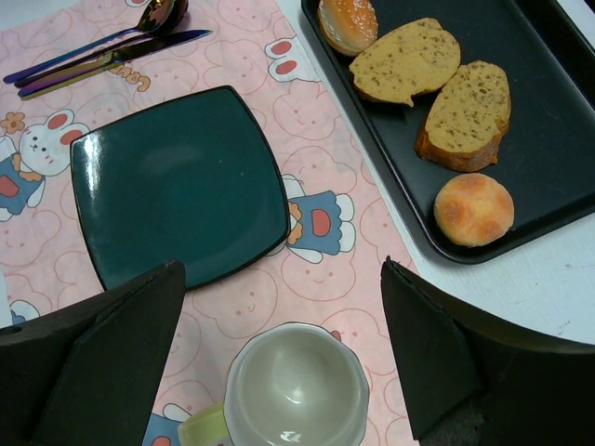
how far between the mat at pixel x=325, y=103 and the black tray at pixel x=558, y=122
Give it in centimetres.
23.4 centimetres
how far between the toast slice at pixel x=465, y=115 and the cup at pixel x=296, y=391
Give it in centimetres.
29.2 centimetres
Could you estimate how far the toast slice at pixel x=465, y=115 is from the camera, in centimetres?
34.3 centimetres
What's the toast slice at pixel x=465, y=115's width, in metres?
0.075 metres
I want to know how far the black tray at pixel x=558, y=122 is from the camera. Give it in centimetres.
36.1 centimetres
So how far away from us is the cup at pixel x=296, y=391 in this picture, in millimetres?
295 millimetres
